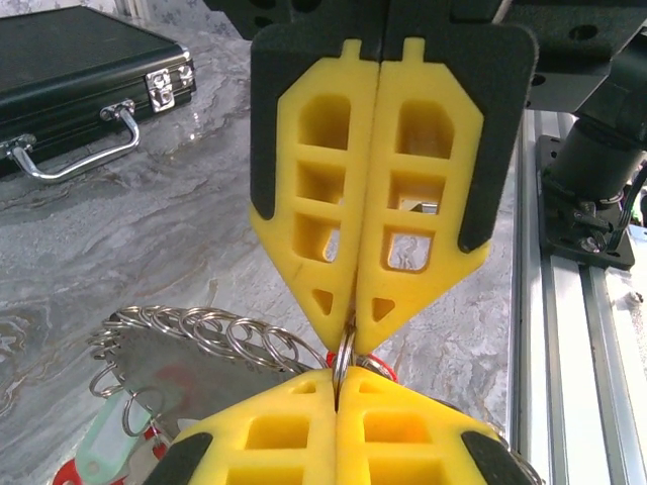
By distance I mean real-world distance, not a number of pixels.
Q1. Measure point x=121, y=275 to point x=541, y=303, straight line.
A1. A straight line from point x=121, y=275 to point x=541, y=303 would be 297 millimetres long.

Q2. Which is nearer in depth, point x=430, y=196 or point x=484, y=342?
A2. Between point x=430, y=196 and point x=484, y=342, the one closer to the camera is point x=430, y=196.

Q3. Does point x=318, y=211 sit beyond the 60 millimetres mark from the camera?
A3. Yep

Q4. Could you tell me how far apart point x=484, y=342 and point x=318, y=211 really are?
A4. From point x=484, y=342 to point x=318, y=211 it is 212 millimetres.

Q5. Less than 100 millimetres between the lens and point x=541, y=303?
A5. Nope

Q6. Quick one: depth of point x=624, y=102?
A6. In camera coordinates, point x=624, y=102 has a depth of 290 millimetres.

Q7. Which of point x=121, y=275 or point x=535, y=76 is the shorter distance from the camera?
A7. Of point x=121, y=275 and point x=535, y=76, the lower depth value goes to point x=535, y=76.

